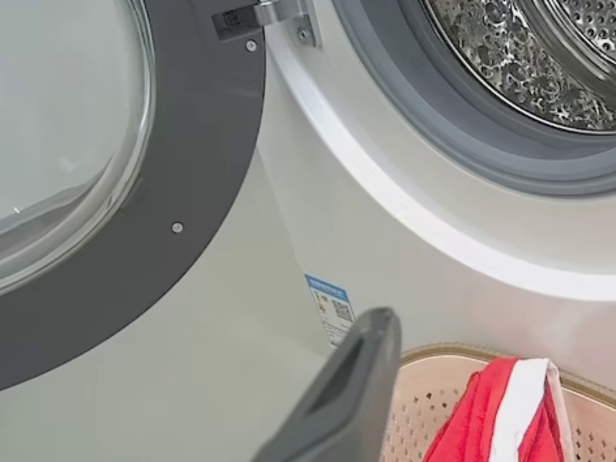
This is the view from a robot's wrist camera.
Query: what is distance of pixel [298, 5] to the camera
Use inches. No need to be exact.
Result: 21 inches.
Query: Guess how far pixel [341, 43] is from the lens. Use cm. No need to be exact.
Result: 54 centimeters.
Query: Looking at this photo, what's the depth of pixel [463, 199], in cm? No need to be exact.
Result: 51 centimeters.
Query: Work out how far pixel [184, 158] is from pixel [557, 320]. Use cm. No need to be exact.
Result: 31 centimeters.
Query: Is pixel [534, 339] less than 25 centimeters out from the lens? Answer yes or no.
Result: No.
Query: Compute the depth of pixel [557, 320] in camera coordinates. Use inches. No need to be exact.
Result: 19 inches.
